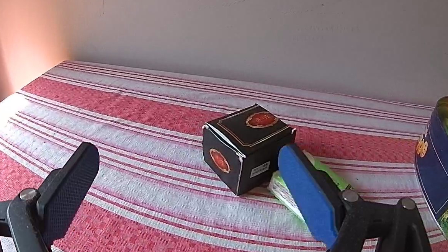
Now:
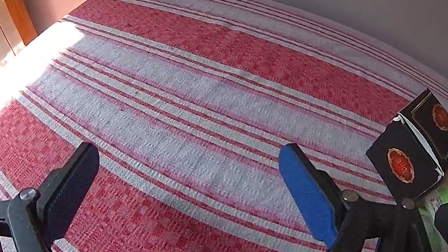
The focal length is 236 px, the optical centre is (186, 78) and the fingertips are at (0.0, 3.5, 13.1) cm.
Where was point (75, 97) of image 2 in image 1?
[34, 144]
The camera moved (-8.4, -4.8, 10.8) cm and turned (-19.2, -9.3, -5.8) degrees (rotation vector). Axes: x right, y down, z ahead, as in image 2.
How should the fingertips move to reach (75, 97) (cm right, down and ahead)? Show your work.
Same point in image 1: (34, 144)
Lens distortion: too large to triangulate
Estimated depth: about 17.1 cm
Right of the camera: about -8.8 cm
Down from the camera: about 1.5 cm
From the fingertips = (right, down, depth) - fingertips = (-8.8, 1.5, 17.1) - (0.0, 3.5, 13.1) = (-8.8, -2.0, 4.0) cm
Between the fingers? no
